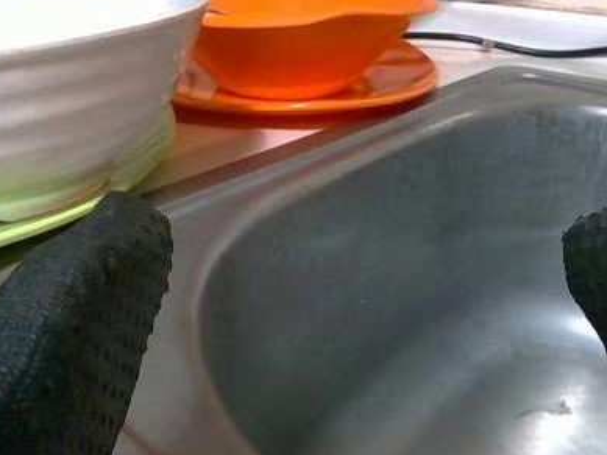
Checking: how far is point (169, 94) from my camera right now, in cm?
22.5 centimetres
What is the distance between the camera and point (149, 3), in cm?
27.9 centimetres
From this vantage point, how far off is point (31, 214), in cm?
20.9 centimetres
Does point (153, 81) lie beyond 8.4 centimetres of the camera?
yes
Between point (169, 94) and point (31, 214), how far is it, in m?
0.061 metres
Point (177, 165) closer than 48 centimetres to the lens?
yes
